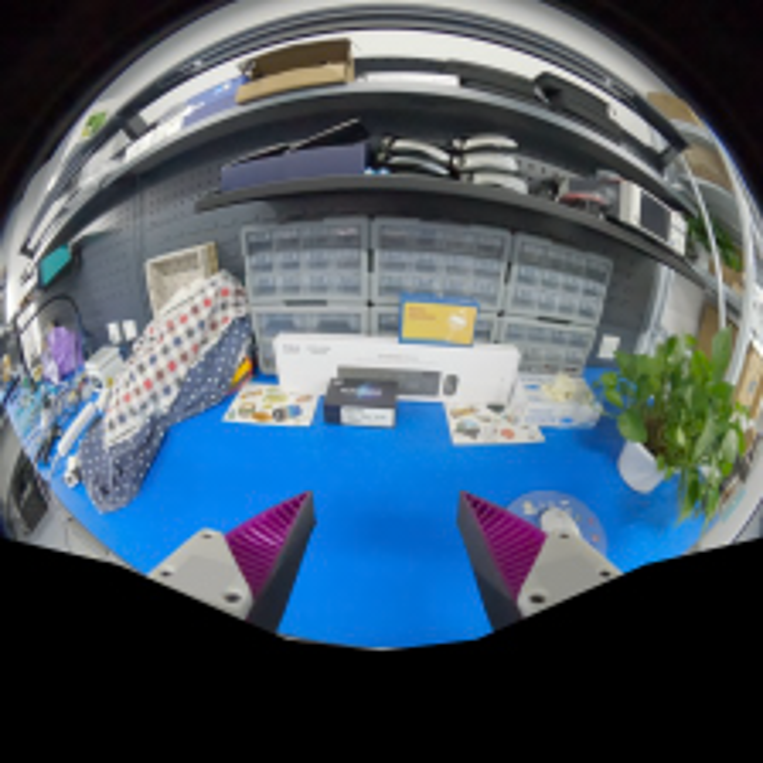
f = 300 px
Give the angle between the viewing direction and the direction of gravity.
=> 57 degrees
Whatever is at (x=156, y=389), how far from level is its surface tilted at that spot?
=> 82 degrees
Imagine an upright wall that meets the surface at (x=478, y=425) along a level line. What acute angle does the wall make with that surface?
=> 89 degrees
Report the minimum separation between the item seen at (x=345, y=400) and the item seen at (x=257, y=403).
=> 3.9 cm
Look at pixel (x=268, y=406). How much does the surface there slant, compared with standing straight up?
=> 89 degrees
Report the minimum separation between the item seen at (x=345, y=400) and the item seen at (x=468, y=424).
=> 11.4 cm
